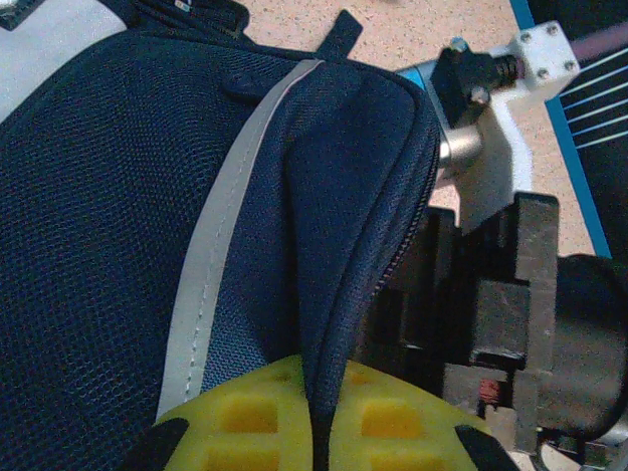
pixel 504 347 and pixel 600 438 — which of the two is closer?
pixel 504 347

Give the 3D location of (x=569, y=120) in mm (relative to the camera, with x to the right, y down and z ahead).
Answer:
(343, -155, 519)

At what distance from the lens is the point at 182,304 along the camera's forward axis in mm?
91

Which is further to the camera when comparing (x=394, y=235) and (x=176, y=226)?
(x=176, y=226)

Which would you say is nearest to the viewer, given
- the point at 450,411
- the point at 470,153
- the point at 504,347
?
the point at 450,411

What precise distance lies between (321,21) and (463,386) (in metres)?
0.325

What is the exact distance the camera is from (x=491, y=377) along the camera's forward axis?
0.090m

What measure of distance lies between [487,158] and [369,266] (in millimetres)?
81

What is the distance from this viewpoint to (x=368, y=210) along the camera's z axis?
0.263 feet

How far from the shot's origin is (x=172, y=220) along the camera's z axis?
108 mm

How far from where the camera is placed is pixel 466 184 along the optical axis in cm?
14.2

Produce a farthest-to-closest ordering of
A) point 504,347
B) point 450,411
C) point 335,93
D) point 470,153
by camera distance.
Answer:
point 470,153, point 335,93, point 504,347, point 450,411

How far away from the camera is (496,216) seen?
101mm

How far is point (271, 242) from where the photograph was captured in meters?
0.098

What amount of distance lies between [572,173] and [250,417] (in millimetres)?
587

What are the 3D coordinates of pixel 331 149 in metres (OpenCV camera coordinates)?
(0.004, -0.022, 0.099)

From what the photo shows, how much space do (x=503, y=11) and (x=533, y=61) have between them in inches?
16.88

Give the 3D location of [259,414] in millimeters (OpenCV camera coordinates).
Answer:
(-10, 32, 70)

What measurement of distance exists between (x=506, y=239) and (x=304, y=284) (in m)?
0.052

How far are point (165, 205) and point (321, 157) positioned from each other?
0.046 metres

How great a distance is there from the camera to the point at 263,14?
304 mm

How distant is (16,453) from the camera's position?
3.38 inches
